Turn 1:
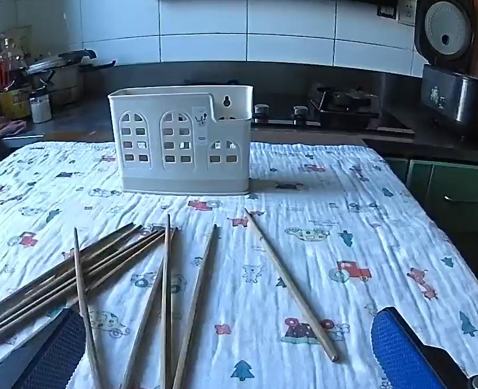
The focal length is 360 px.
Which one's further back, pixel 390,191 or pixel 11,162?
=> pixel 11,162
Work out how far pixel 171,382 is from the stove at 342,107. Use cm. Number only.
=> 96.8
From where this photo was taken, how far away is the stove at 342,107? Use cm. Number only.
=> 102.8
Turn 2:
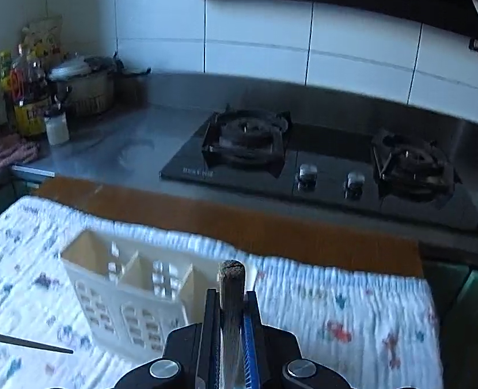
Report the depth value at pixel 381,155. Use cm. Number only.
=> 84.8
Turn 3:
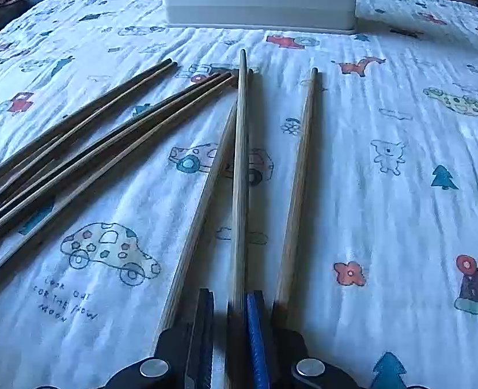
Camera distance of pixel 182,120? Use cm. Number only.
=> 20.6
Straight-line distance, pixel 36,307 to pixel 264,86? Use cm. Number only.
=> 18.7
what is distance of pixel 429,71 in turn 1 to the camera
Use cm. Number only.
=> 98.5
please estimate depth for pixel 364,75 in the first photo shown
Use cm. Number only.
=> 124.3
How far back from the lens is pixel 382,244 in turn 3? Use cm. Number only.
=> 14.3
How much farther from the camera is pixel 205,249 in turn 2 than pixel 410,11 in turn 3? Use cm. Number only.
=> 18.1
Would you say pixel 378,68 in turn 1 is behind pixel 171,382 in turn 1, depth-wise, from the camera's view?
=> yes
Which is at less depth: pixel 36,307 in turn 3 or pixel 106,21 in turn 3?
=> pixel 36,307 in turn 3
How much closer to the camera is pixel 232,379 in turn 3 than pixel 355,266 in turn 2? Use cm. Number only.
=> 43.5
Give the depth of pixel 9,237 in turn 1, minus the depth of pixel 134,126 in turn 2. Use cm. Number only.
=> -63.3
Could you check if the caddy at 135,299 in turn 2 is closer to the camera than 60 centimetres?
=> yes
